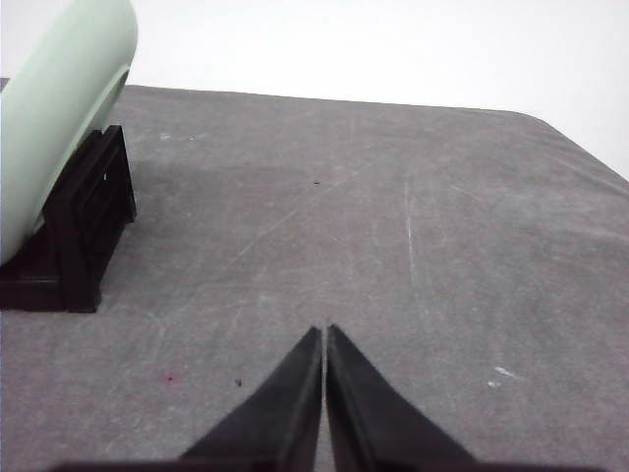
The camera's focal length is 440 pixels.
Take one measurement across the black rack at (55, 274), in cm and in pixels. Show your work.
Real size ≈ 13.5 cm
Opposite edges: (39, 310), (116, 126)
Apparent size = √((116 − 39)² + (310 − 126)²) = 199 px
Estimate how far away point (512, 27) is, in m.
0.64
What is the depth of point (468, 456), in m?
0.06
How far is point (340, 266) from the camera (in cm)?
33.8
